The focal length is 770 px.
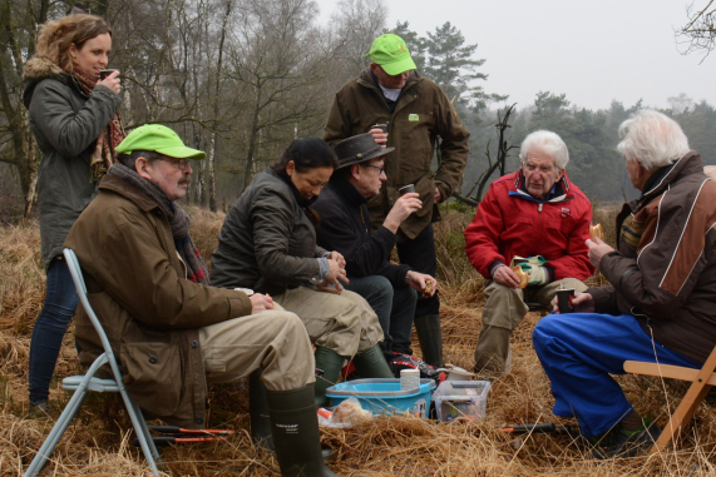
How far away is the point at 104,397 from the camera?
3387mm

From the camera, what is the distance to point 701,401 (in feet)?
10.6

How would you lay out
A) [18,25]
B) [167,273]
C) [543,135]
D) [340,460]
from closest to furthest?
[167,273] → [340,460] → [543,135] → [18,25]

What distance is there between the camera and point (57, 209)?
355 cm

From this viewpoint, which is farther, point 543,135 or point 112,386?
point 543,135

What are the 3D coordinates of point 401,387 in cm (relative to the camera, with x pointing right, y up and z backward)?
(22, -75, -388)

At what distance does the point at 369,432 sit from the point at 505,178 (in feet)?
6.76

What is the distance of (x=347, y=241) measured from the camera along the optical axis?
14.4 ft

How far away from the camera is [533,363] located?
5.08 metres

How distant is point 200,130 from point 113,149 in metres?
26.9

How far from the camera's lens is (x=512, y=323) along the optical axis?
4.67 meters

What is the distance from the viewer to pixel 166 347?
2.97 m

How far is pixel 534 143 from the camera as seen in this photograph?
15.7 ft

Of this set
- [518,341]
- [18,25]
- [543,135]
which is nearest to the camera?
[543,135]

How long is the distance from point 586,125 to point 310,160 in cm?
4655

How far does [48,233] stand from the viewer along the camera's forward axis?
351 centimetres

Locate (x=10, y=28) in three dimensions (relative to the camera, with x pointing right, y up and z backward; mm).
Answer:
(-6516, 3947, -14500)

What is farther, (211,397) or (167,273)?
(211,397)

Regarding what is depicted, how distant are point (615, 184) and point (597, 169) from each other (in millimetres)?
5037

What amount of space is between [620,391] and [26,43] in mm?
17293

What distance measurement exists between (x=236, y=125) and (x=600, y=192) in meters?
26.6

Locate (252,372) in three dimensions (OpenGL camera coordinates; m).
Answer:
(-0.44, -0.57, -3.25)

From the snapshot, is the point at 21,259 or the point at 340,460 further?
the point at 21,259
